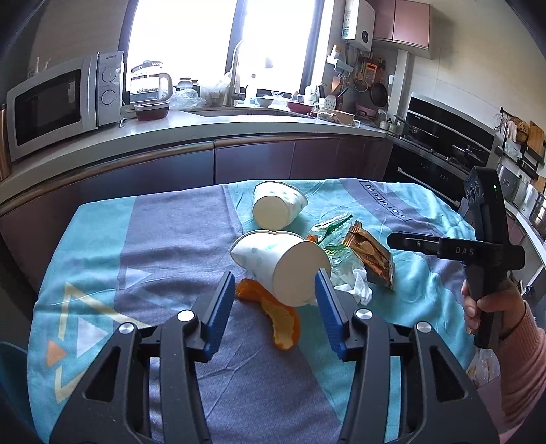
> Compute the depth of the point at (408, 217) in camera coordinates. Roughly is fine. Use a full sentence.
The distance between the lens and the point at (408, 217) is 40cm.
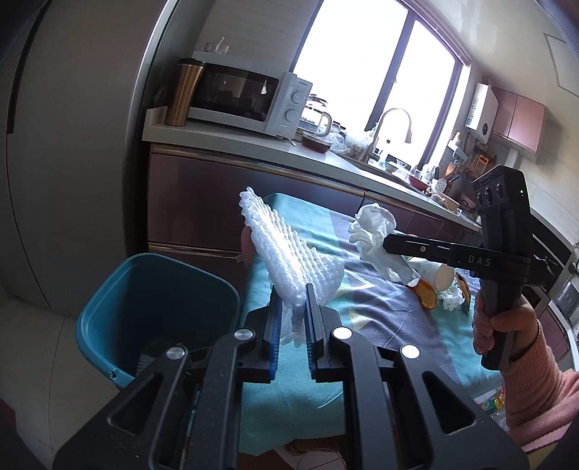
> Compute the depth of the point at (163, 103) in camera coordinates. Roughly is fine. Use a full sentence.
The distance between the lens and the point at (163, 103) is 49cm.
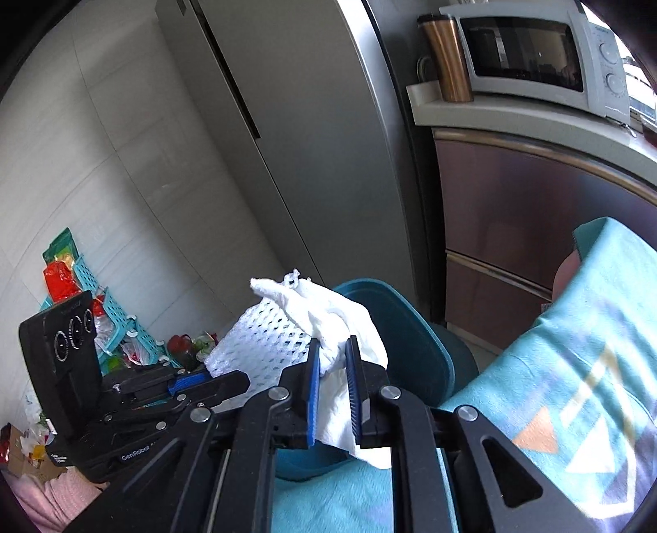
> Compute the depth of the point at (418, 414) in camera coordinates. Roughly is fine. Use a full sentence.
The distance between the lens and the point at (418, 414) is 7cm.
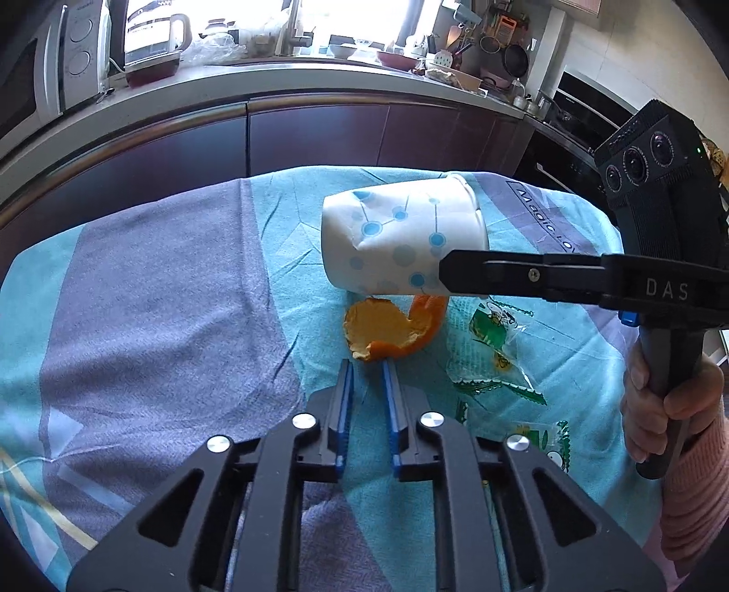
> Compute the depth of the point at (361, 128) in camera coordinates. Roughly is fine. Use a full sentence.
The distance between the lens and the point at (361, 128) is 53cm.
